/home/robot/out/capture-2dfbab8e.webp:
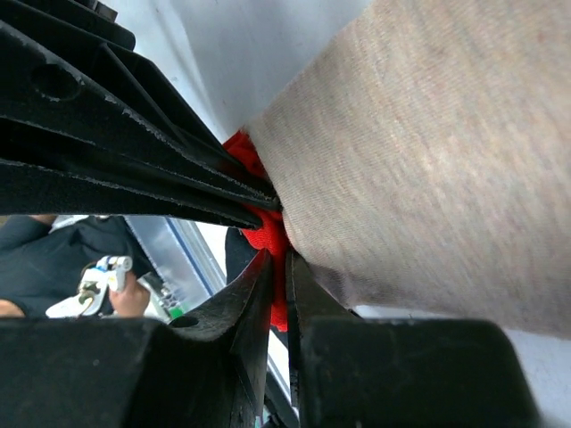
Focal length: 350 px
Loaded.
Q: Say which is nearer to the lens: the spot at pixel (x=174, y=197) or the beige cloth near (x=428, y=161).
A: The beige cloth near (x=428, y=161).
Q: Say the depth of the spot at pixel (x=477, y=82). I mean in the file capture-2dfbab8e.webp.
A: 62 millimetres.
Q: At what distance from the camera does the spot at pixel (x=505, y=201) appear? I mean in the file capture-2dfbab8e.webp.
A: 69 millimetres.
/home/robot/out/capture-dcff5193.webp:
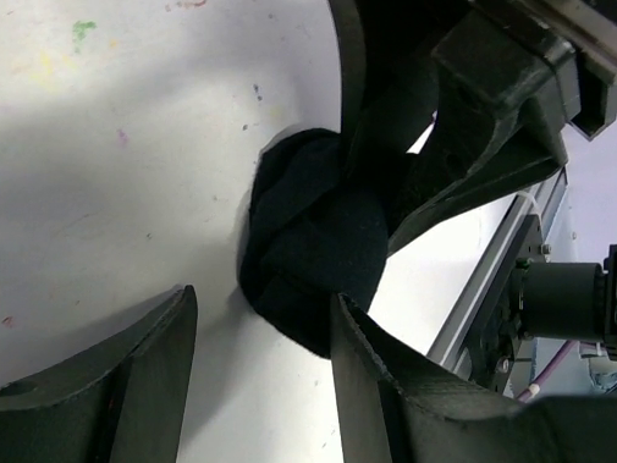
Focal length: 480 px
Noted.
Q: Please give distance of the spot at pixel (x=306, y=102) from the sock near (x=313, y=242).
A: 73 millimetres.
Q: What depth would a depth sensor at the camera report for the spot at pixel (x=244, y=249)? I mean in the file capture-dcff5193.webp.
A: 173 millimetres.
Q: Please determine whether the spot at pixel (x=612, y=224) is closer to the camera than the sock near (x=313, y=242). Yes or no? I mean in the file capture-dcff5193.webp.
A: No.
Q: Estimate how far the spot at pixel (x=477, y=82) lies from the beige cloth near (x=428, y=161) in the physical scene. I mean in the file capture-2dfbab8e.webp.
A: 20 millimetres.
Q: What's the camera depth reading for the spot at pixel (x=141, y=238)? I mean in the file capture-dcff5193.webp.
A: 139 millimetres.
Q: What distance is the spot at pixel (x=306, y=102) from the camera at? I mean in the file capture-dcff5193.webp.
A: 205 millimetres.
